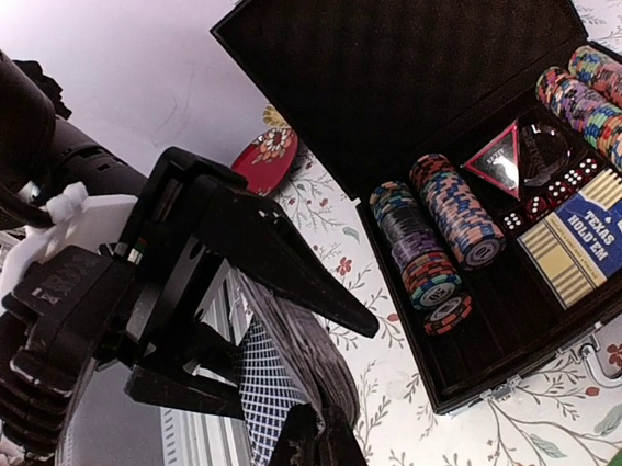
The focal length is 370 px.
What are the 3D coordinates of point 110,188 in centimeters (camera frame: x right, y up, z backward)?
(-8.6, 1.9, -14.3)

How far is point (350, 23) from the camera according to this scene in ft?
0.926

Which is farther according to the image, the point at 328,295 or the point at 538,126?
the point at 538,126

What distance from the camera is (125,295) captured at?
8.7cm

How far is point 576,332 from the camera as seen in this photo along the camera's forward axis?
175mm

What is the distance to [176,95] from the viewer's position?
23.38 inches

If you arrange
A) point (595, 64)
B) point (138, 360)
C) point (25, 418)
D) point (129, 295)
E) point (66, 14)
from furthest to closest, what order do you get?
point (66, 14)
point (595, 64)
point (138, 360)
point (129, 295)
point (25, 418)

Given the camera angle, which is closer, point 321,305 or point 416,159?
point 321,305

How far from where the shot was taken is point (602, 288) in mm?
179

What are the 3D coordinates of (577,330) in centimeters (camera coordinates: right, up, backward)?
(15.5, -5.7, -17.4)

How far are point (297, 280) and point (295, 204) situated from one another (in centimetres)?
34.1

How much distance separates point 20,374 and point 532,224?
0.939ft

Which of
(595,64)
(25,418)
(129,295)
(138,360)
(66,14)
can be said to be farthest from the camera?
(66,14)

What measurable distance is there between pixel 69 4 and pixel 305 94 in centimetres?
46.8

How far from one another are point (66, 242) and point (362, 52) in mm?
282

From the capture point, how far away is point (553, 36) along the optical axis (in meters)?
0.269

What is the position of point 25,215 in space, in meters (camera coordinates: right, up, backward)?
(-0.068, 0.004, -0.072)

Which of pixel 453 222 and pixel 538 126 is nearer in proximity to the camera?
pixel 453 222

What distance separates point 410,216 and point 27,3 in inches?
25.86

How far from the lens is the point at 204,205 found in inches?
4.87

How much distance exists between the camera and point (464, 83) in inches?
11.92

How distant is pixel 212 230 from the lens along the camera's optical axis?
0.123 meters

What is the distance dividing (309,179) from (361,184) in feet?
0.476
